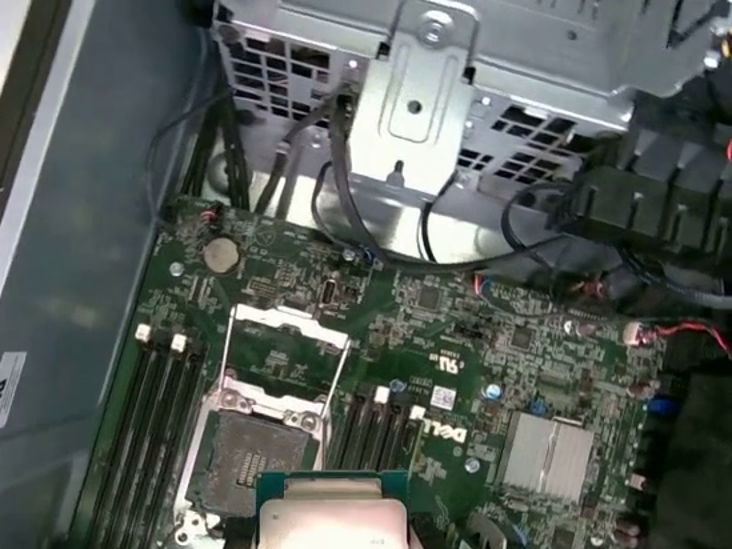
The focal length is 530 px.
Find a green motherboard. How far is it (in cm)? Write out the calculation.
Pixel: (506, 405)
Edge pixels: (113, 383), (621, 508)
Span in the image = √((621 − 113)² + (508 − 383)²) = 523 px
Actual span ≈ 30.0 cm
Depth = focal length × actual span / span in the image = 530 × 30.0 / 523 = 30.4 cm
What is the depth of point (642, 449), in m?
0.301
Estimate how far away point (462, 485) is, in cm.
30.2
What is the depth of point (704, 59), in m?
0.184
